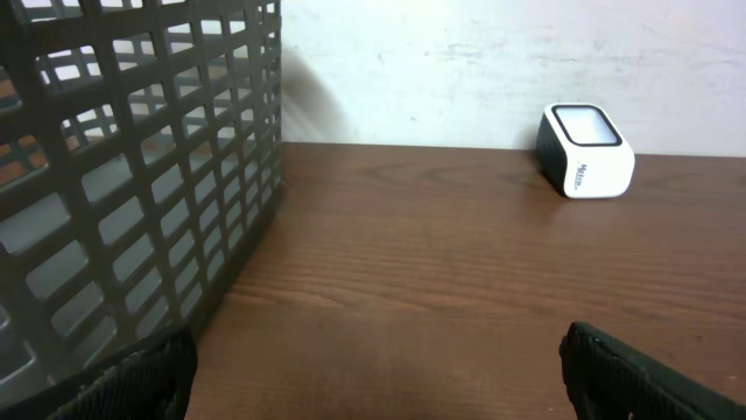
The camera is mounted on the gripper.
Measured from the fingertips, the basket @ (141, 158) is 16.0 centimetres away.
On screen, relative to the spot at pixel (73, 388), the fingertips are higher.
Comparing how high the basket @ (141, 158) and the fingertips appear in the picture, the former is higher.
